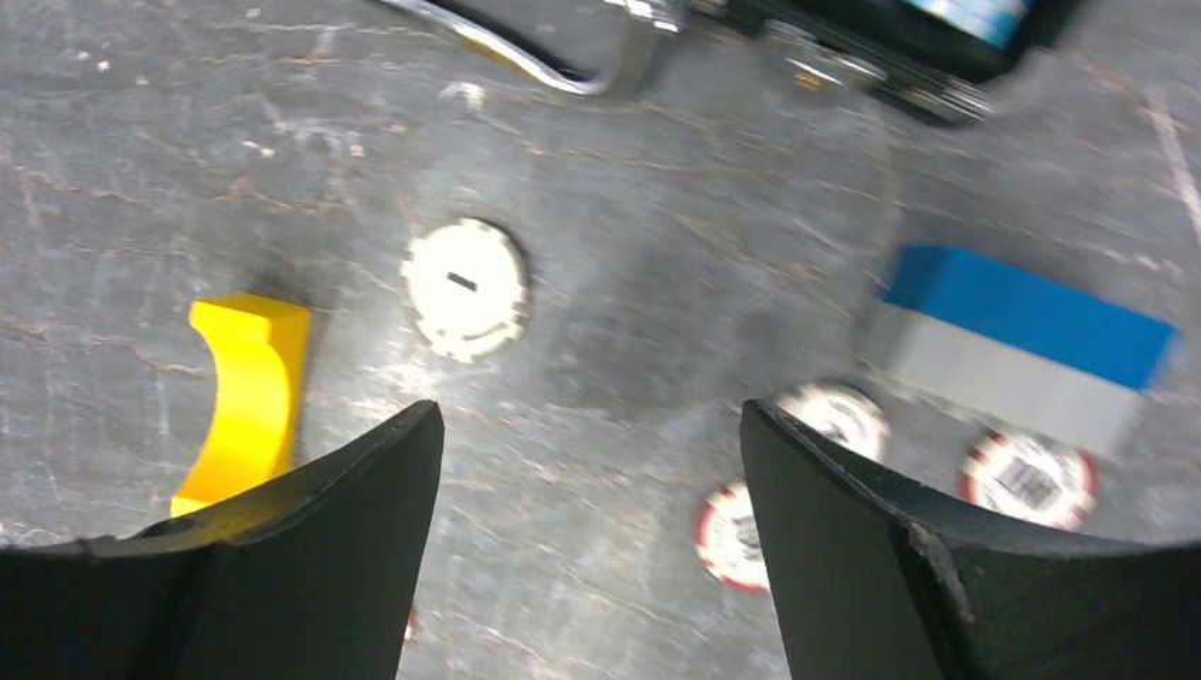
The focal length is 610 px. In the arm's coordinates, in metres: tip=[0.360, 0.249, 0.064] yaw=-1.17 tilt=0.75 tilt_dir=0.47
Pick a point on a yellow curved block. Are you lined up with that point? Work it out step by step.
Yellow curved block: pixel (252, 326)
Spot straight below the gripper: (605, 369)
Gap right in the picture: about -0.107 m
Gap up in the picture: about 0.017 m
Picture right, in the arm's axes = (cos(yaw), sin(yaw)) = (cos(-1.17), sin(-1.17)) = (0.390, -0.921)
Picture up, in the arm's axes = (-sin(yaw), cos(yaw)) = (0.921, 0.390)
Move = gap right * picture right + gap up * picture up = -0.107 * (0.390, -0.921) + 0.017 * (0.921, 0.390) = (-0.026, 0.105) m
Target = tip + move = (0.360, 0.249) + (-0.026, 0.105) = (0.334, 0.354) m
Distance to move = sqrt((-0.026)^2 + 0.105^2) = 0.108 m
Lined up (within 0.02 m)? 0.108 >= 0.02, so no
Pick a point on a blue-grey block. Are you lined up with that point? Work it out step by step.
Blue-grey block: pixel (1027, 393)
Spot straight below the gripper: (605, 369)
Gap right in the picture: about 0.116 m
Gap up in the picture: about 0.001 m
Picture right, in the arm's axes = (cos(yaw), sin(yaw)) = (cos(-1.17), sin(-1.17)) = (0.390, -0.921)
Picture up, in the arm's axes = (-sin(yaw), cos(yaw)) = (0.921, 0.390)
Move = gap right * picture right + gap up * picture up = 0.116 * (0.390, -0.921) + 0.001 * (0.921, 0.390) = (0.046, -0.106) m
Target = tip + move = (0.360, 0.249) + (0.046, -0.106) = (0.406, 0.143) m
Distance to move = sqrt(0.046^2 + (-0.106)^2) = 0.116 m
Lined up (within 0.02 m)? 0.116 >= 0.02, so no
